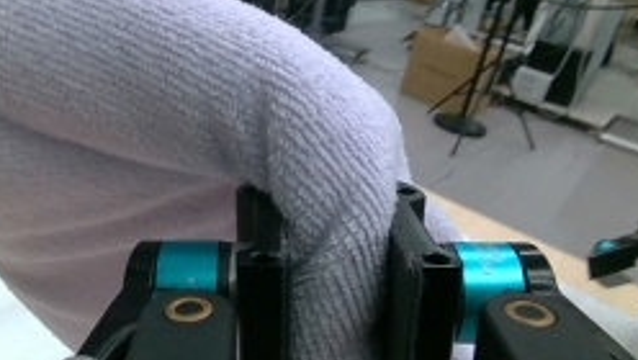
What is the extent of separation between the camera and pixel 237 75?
0.08 metres

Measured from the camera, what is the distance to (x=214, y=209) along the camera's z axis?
0.322 ft

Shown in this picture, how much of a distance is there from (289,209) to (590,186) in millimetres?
2787

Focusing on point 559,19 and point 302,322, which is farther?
point 559,19

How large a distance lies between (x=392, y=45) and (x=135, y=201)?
4.27 m

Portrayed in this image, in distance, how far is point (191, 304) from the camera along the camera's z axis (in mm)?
71

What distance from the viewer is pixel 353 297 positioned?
0.08 m

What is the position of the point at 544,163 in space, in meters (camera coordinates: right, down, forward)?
(1.056, -0.076, 2.741)

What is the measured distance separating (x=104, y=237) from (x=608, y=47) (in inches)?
152.18

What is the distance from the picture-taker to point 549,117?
3411mm

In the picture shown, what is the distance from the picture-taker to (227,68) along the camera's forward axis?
82 mm

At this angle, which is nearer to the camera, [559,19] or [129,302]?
[129,302]

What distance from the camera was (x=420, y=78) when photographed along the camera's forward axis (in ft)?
10.32

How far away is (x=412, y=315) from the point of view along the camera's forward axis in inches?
3.01

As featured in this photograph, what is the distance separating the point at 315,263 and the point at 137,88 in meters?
0.04

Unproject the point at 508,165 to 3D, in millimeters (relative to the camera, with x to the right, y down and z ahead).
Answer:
(851, -62, 2622)

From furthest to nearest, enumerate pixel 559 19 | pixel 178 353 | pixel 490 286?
pixel 559 19 → pixel 490 286 → pixel 178 353
